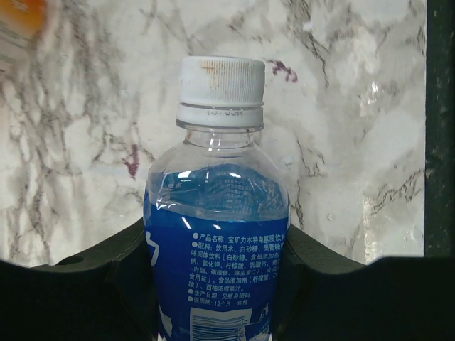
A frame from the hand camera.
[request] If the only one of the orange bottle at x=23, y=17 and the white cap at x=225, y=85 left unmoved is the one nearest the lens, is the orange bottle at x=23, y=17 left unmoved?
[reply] No
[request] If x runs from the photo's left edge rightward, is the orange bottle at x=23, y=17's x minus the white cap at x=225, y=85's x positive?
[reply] No
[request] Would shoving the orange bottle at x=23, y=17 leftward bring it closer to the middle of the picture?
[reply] No
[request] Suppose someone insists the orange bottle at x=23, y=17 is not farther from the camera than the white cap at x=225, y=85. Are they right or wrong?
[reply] Wrong
